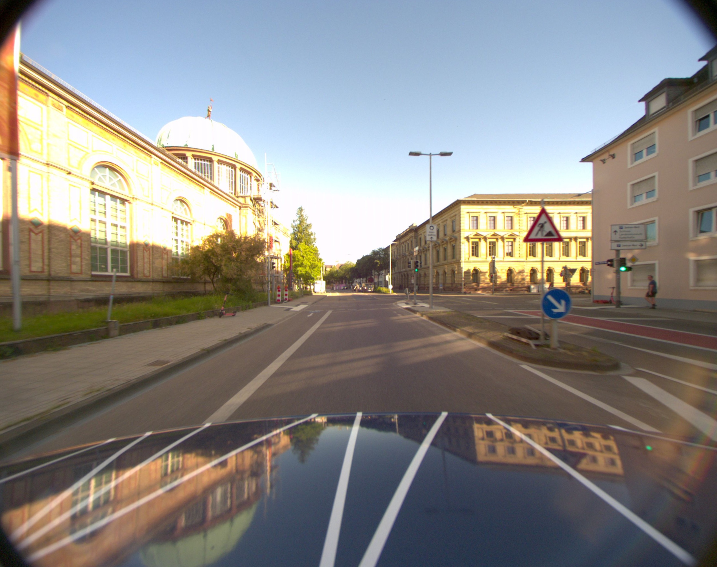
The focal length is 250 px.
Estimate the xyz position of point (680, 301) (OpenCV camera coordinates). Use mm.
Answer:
(17832, 815, 14021)

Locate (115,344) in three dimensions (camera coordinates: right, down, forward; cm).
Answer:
(-664, 159, 685)

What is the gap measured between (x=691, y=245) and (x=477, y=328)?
15445 millimetres

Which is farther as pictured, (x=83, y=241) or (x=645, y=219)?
(x=645, y=219)

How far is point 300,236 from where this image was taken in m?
57.6

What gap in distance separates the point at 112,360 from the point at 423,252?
60.9 metres

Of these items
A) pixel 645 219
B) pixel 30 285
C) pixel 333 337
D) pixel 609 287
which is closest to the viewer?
pixel 333 337

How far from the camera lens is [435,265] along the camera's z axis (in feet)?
179

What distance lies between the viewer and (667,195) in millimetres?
14527

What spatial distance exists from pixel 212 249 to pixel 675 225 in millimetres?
27137

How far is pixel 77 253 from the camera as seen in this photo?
449 inches

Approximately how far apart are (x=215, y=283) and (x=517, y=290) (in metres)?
46.1

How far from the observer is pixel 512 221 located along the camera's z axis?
4473 cm

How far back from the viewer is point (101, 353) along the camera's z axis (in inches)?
237

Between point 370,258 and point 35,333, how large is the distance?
51.8 metres

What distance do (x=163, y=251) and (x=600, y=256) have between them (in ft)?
101

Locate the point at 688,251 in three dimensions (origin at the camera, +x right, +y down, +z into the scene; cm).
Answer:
(1777, -188, 1363)

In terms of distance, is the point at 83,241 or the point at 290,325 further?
the point at 83,241

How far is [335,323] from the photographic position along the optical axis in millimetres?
10958

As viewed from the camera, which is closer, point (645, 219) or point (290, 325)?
point (290, 325)

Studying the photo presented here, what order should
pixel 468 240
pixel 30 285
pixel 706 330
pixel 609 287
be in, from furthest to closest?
pixel 468 240, pixel 609 287, pixel 30 285, pixel 706 330

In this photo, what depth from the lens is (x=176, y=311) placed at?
10.8 metres

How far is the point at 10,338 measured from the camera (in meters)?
5.81
